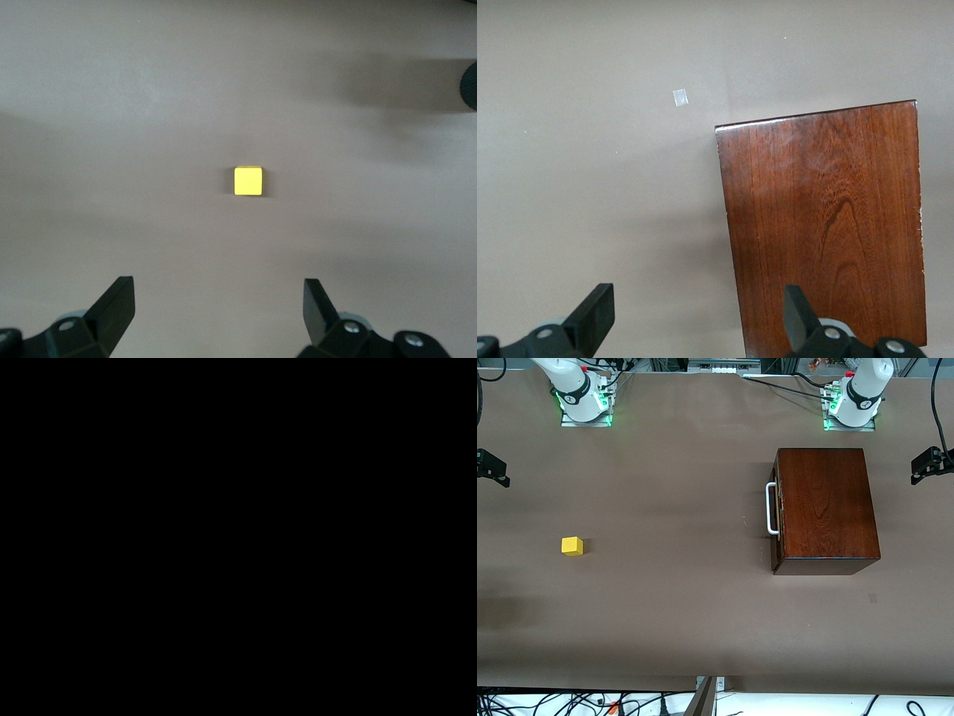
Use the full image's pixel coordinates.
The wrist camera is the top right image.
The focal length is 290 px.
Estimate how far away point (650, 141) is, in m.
0.568
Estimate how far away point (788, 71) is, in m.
0.554
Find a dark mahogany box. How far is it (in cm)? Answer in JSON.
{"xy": [827, 224], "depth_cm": 37.8}
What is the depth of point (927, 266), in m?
0.611
